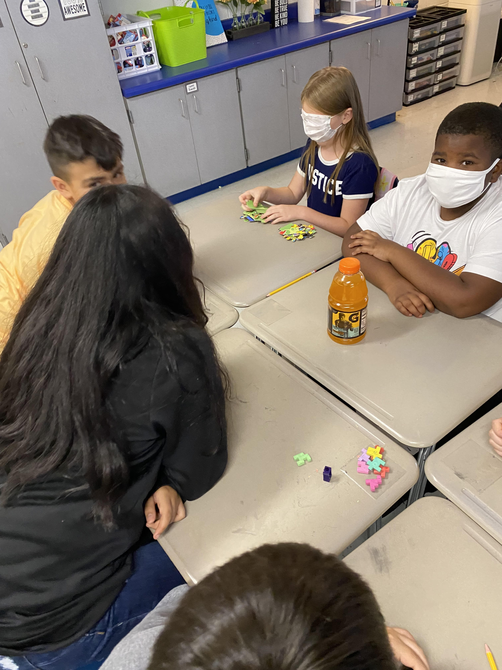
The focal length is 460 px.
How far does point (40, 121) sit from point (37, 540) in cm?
286

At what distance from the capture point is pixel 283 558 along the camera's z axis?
510mm

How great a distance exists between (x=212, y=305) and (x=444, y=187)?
0.77 meters

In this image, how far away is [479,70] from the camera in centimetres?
514

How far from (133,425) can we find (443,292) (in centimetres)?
92

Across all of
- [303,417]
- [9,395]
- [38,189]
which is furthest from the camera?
[38,189]

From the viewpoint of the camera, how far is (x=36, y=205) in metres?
1.70

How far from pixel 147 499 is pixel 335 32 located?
3944 millimetres

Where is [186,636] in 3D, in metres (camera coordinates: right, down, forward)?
(-0.07, 0.31, 0.47)

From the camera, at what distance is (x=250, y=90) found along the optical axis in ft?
11.5

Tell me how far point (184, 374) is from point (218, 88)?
3154 millimetres

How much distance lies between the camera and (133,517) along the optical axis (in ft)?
3.02

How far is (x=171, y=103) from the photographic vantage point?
3.25 m

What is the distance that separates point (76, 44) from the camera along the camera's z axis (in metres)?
2.80

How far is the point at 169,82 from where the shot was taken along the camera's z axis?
3141 mm

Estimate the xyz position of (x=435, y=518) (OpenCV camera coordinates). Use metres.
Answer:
(0.36, 0.36, 0.90)

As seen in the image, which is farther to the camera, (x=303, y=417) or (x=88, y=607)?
(x=303, y=417)

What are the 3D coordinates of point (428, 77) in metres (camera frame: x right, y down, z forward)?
(1.86, -2.69, 4.82)

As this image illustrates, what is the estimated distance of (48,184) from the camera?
3.11 metres

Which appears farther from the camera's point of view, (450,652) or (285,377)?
(285,377)

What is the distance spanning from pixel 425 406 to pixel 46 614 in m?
0.89

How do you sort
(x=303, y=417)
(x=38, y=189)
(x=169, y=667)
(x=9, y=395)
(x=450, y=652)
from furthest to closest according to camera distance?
(x=38, y=189)
(x=303, y=417)
(x=9, y=395)
(x=450, y=652)
(x=169, y=667)

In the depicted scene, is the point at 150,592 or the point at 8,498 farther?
the point at 150,592
